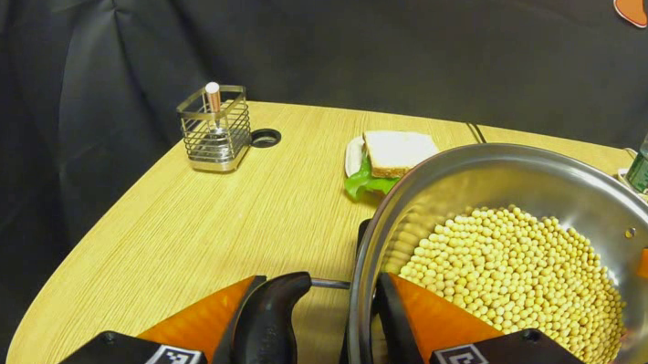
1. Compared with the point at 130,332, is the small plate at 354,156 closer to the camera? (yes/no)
no
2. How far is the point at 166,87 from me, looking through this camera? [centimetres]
59.5 cm
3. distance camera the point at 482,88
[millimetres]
501 mm
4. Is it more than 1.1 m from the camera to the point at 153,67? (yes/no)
no
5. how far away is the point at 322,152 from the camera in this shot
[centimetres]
46.2 cm
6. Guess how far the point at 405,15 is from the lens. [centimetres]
42.4 cm
